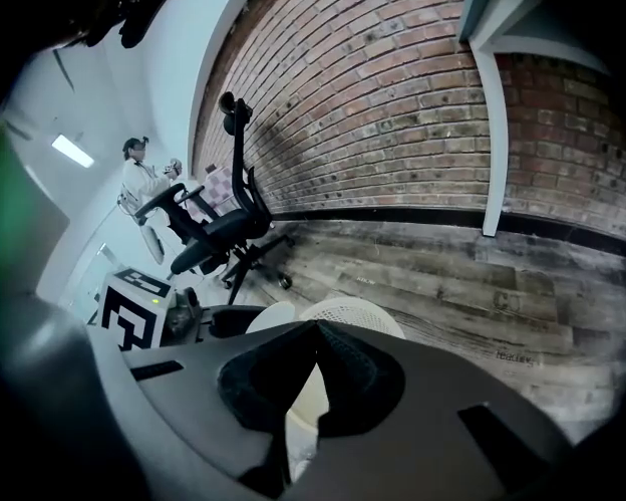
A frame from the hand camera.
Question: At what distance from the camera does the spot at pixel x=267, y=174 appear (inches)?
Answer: I'd estimate 45.8 inches.

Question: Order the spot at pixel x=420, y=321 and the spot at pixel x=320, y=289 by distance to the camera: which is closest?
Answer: the spot at pixel x=420, y=321

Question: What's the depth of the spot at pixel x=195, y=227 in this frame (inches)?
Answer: Around 21.8 inches.

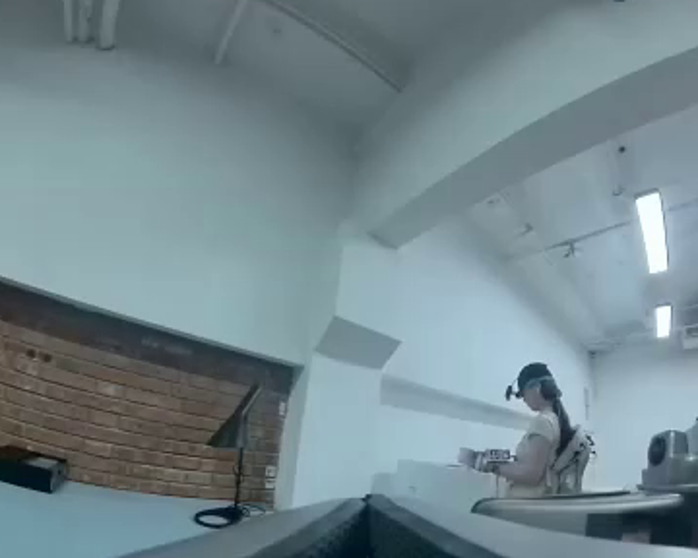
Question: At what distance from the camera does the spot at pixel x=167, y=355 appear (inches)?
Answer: I'd estimate 43.3 inches.

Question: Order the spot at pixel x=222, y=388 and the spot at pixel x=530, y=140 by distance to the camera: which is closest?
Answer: the spot at pixel x=530, y=140

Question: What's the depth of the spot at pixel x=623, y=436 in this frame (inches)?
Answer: Around 124.2 inches.

